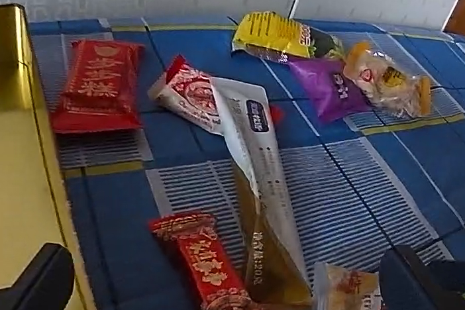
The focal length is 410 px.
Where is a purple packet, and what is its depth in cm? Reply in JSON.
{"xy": [336, 98], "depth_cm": 31.5}
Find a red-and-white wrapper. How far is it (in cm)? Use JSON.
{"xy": [226, 307], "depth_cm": 16.7}
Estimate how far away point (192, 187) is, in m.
0.245
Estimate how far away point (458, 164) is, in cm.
32.8
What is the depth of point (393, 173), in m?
0.296
